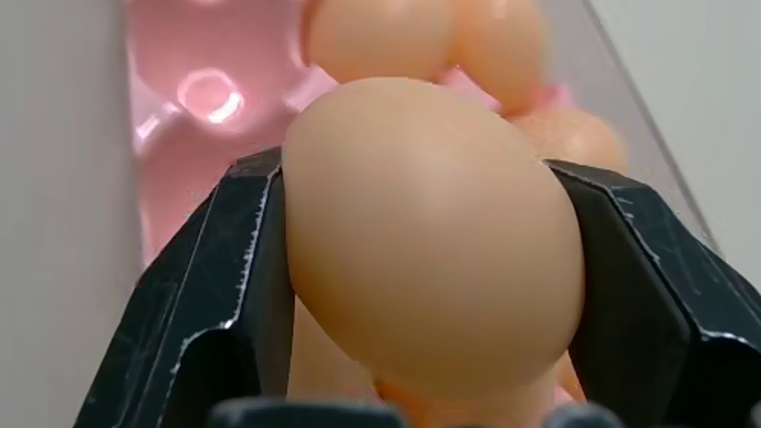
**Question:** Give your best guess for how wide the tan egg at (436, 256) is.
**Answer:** The tan egg at (436, 256): about 3.8 cm.

